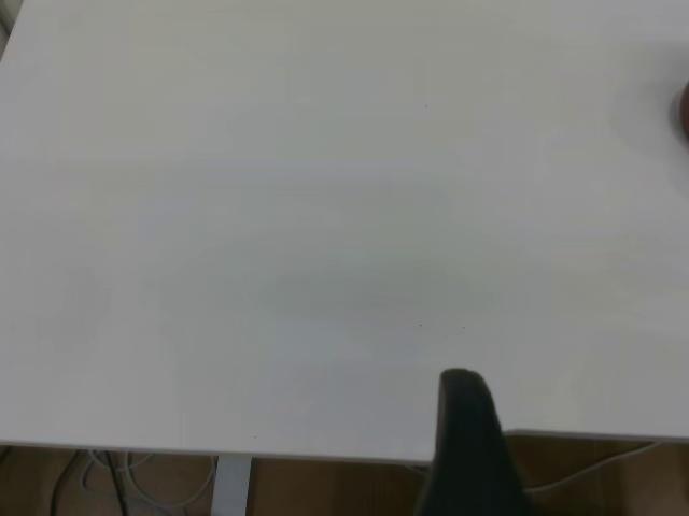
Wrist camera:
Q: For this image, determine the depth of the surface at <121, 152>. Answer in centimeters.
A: Around 55.8 cm
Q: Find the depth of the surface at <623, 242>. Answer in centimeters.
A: Around 51.5 cm
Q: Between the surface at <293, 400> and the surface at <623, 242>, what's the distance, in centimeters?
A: Around 28.1 cm
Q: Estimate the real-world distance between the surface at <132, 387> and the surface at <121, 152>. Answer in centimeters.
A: Around 20.6 cm
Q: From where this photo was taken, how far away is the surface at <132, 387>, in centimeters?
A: Around 47.0 cm
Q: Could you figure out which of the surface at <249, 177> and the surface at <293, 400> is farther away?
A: The surface at <249, 177>
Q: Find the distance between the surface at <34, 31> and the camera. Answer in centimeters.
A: Around 61.7 cm
